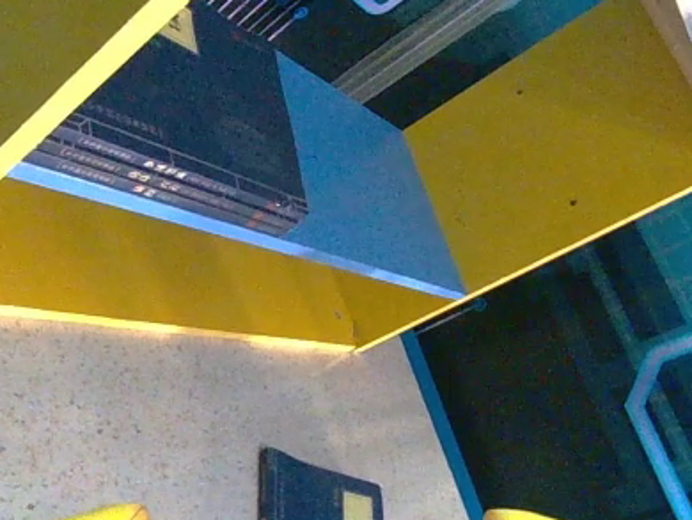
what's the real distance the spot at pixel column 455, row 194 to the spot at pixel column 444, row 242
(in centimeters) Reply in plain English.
The distance from the spot at pixel column 455, row 194 to the spot at pixel column 444, row 242 is 5.3 centimeters.
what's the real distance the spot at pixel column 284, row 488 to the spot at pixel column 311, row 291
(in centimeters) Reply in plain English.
The distance from the spot at pixel column 284, row 488 to the spot at pixel column 311, row 291 is 23.4 centimeters.
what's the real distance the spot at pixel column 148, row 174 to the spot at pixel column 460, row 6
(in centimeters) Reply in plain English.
The distance from the spot at pixel column 148, row 174 to the spot at pixel column 460, row 6 is 69.0 centimeters.
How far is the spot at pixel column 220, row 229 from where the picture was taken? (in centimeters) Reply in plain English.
From the lens, the spot at pixel column 220, row 229 is about 40.5 centimeters away.
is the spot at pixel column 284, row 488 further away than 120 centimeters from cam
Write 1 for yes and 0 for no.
0
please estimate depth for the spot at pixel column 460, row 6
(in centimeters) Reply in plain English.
Relative to the camera, the spot at pixel column 460, row 6 sits at a depth of 91.4 centimeters.
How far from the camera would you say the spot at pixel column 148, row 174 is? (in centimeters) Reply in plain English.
As far as I can tell, the spot at pixel column 148, row 174 is 33.5 centimeters from the camera.
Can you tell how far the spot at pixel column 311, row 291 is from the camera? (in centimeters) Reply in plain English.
The spot at pixel column 311, row 291 is at a depth of 71.9 centimeters.
